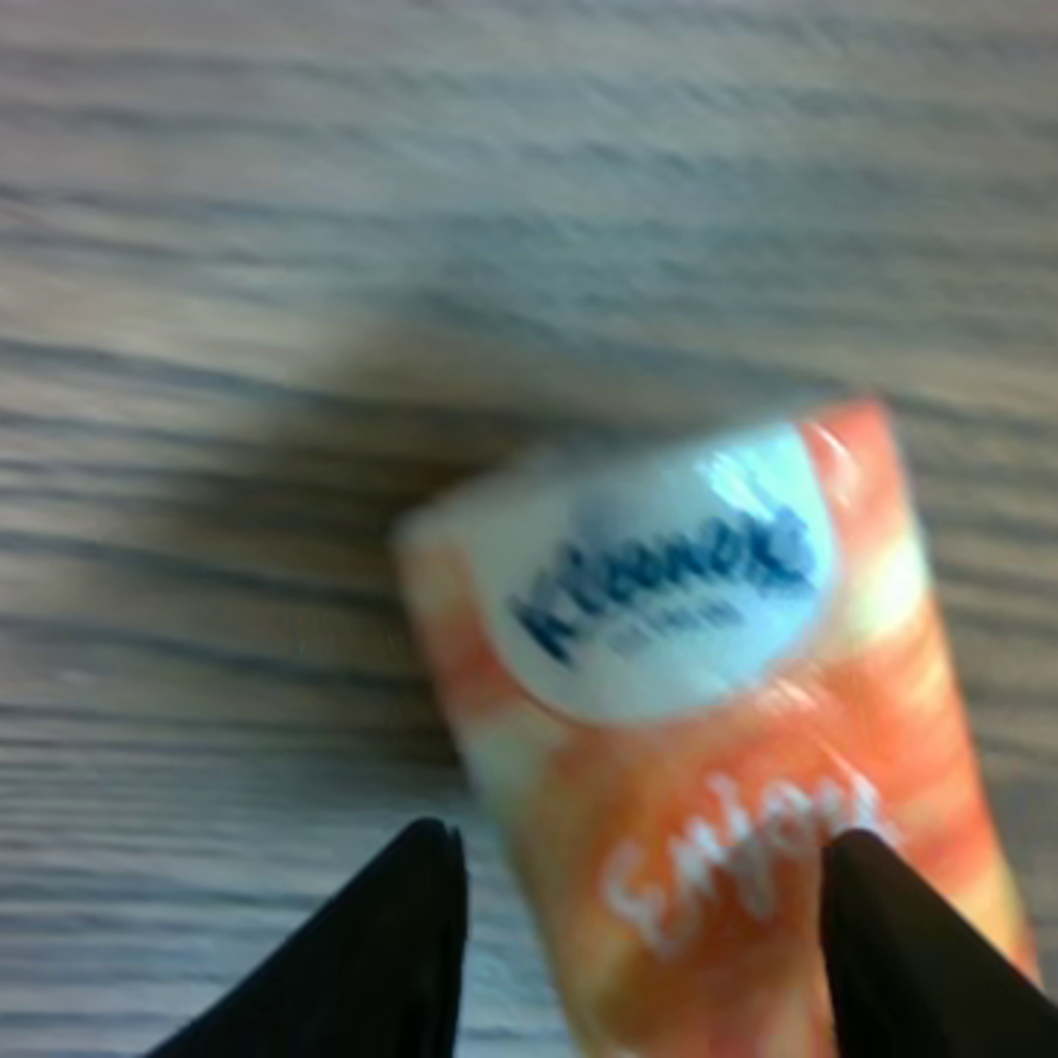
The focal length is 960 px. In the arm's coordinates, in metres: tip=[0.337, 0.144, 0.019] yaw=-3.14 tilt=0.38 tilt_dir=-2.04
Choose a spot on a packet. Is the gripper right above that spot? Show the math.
Packet: at (671, 598)
Spot straight below the gripper: (651, 875)
Error right in the picture ≈ 0.000 m
Error up in the picture ≈ 0.029 m
Picture right, in the arm's axes = (cos(yaw), sin(yaw)) = (cos(-3.14), sin(-3.14)) = (-1.000, -0.002)
Picture up, in the arm's axes = (-sin(yaw), cos(yaw)) = (0.002, -1.000)
Move = error right × picture right + error up × picture up = 0.000 × (-1.000, -0.002) + 0.029 × (0.002, -1.000) = (0.000, -0.029) m
New position = tip + move = (0.337, 0.144) + (0.000, -0.029) = (0.337, 0.115) m
Length of the move = √(0.000² + (-0.029)²) = 0.029 m
Lined up (within 0.02 m)? 0.029 ≥ 0.02, so no
